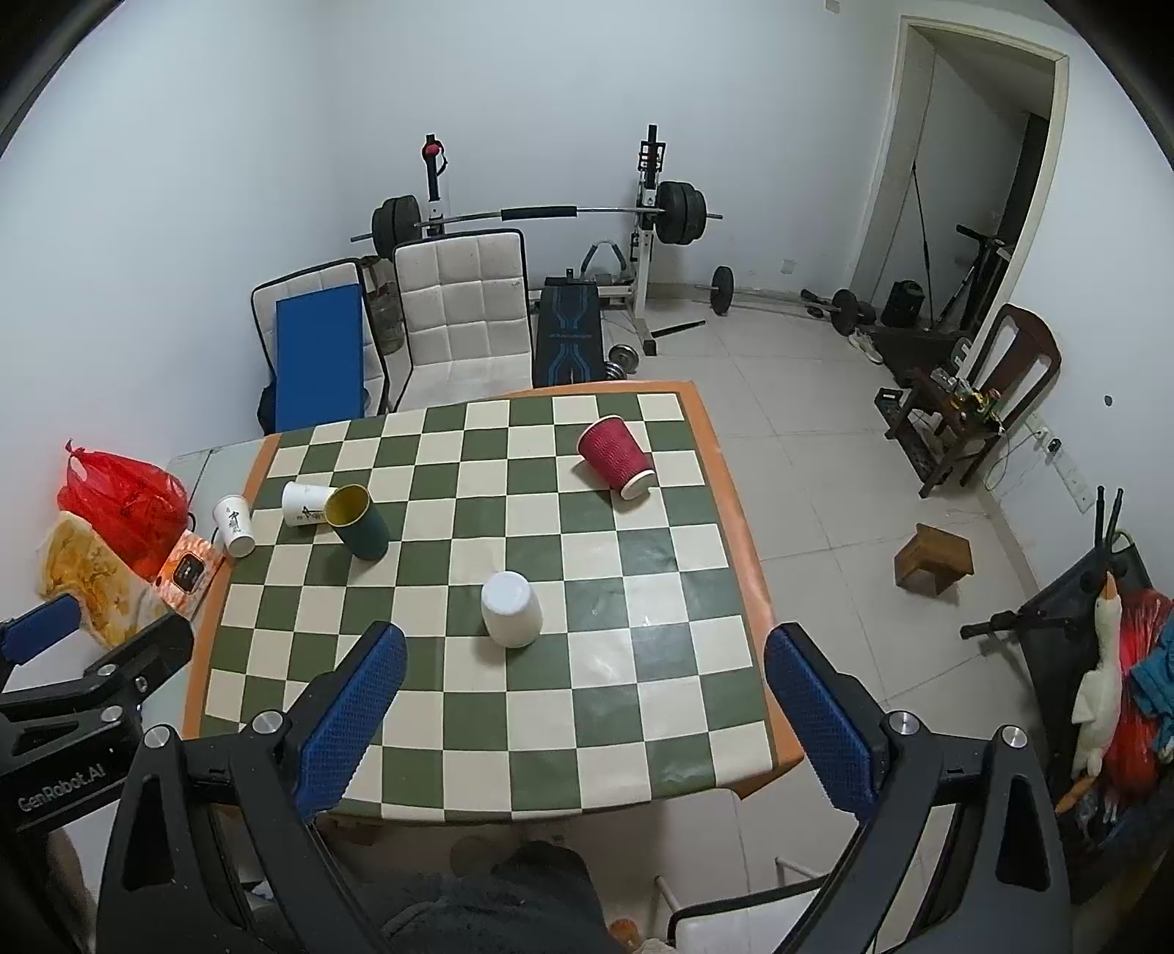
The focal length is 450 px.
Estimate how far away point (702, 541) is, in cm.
63.1
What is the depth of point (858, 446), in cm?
177.3
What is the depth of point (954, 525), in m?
1.506
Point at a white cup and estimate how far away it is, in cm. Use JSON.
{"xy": [511, 610], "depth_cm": 47.2}
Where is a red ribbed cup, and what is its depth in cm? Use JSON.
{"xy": [609, 445], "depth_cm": 64.5}
